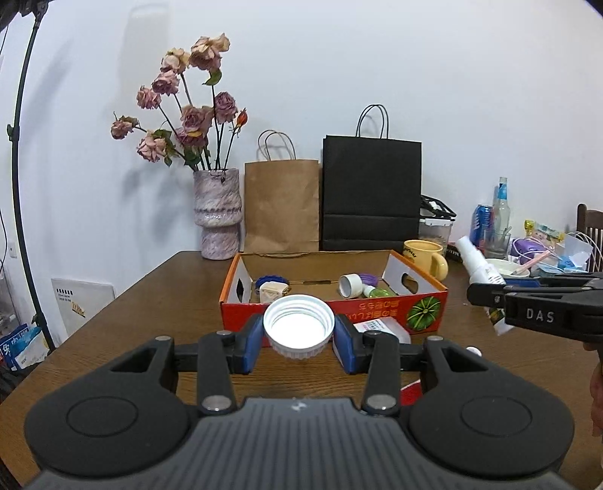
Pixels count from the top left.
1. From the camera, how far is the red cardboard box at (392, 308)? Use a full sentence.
The range from the camera to the red cardboard box at (392, 308) is 36.5 cm.
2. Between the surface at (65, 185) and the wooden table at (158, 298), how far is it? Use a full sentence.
The segment joining the wooden table at (158, 298) and the surface at (65, 185) has a length of 79.0 cm.
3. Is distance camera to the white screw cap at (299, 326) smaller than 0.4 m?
yes
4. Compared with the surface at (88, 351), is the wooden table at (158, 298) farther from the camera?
yes
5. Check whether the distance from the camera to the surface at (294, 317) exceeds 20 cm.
no
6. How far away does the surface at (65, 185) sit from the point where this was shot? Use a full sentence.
The depth of the surface at (65, 185) is 78.9 cm.
